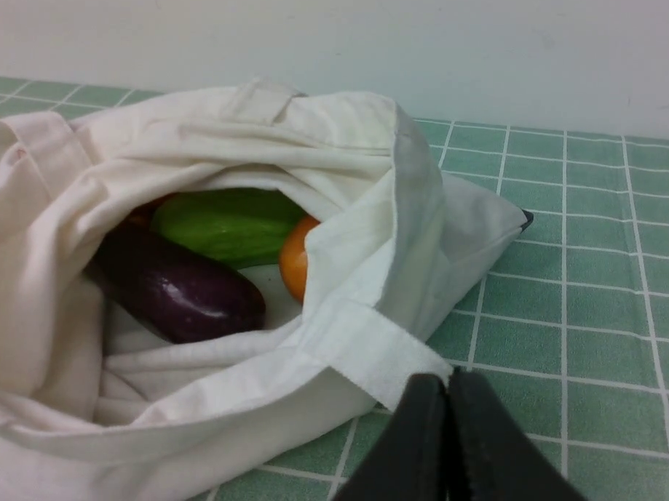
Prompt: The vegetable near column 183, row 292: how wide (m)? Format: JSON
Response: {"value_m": 0.040}

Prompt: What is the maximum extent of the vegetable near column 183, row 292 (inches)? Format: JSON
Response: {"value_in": 3.4}

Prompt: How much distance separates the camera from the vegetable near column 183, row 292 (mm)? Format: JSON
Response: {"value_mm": 296}

